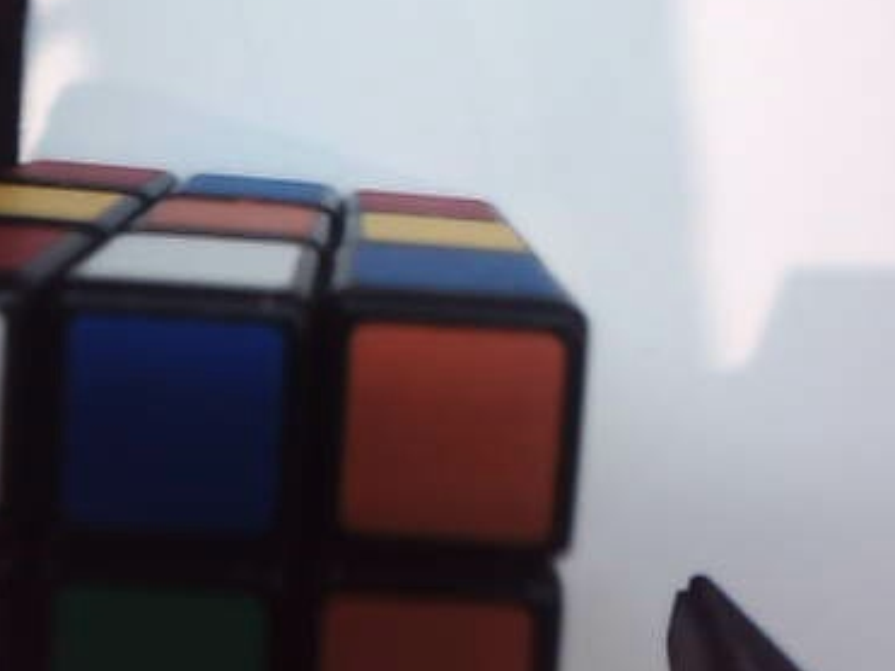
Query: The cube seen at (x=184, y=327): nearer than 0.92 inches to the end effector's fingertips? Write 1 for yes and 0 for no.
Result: 0
